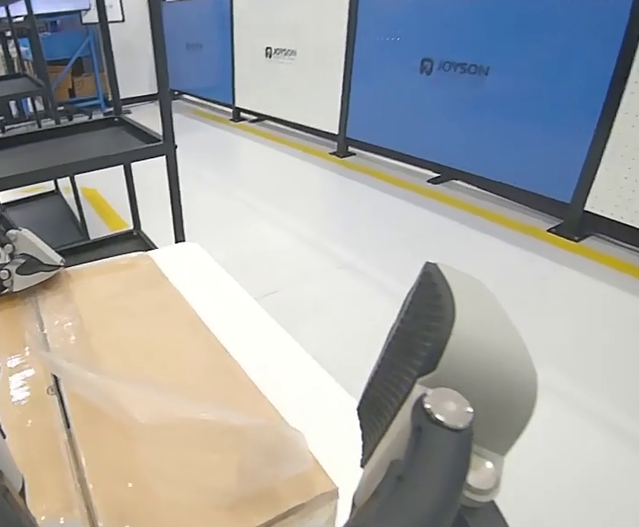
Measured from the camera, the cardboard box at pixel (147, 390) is 0.28 meters away.
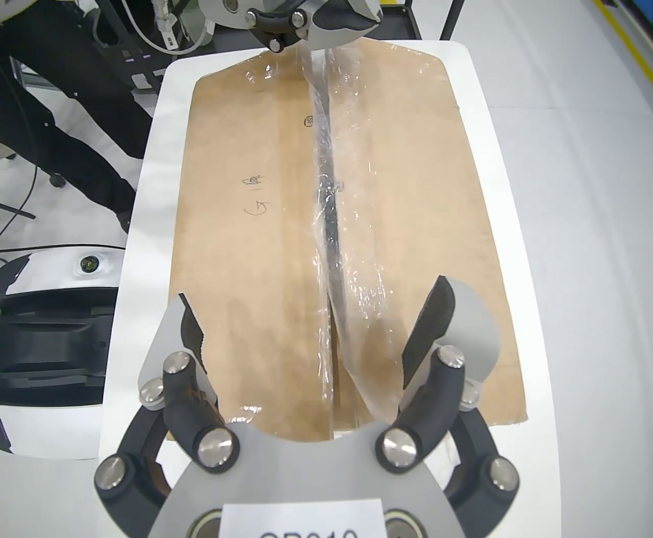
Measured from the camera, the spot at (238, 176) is 0.19 meters away.
